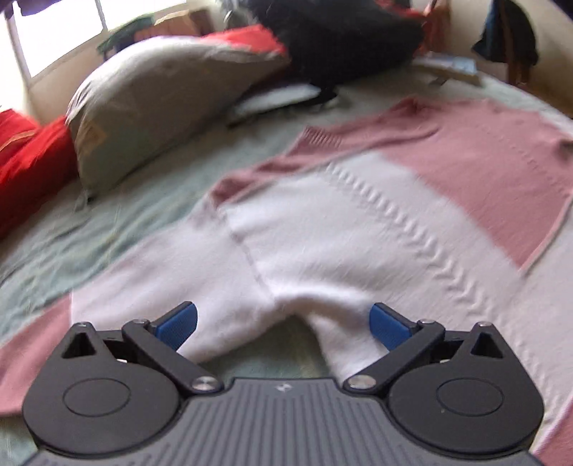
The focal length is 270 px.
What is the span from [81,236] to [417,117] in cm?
49.3

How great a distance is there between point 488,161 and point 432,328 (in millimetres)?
247

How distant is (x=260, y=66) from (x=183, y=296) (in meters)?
0.443

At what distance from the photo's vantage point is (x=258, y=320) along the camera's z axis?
0.495 feet

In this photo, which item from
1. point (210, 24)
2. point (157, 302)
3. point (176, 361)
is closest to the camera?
point (176, 361)

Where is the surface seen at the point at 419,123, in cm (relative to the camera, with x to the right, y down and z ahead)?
(18.2, -15.9, 30.1)

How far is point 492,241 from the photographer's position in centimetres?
15.7

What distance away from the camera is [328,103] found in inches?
15.98

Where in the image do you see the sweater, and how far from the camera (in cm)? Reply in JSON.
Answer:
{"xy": [358, 229], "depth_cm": 19.1}

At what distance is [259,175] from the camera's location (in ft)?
0.870

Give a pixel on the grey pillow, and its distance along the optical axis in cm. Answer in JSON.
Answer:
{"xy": [161, 108], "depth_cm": 37.7}

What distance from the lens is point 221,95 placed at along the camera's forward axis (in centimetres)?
41.3

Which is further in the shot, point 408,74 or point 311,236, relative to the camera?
point 408,74

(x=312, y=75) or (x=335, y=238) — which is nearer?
(x=335, y=238)

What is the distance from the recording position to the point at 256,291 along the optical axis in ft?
0.545

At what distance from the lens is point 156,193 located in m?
0.313

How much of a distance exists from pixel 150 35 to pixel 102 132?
129.9cm

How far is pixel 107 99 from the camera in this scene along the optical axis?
36.4cm

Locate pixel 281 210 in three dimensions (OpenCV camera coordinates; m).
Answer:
(-0.002, -0.026, 0.222)
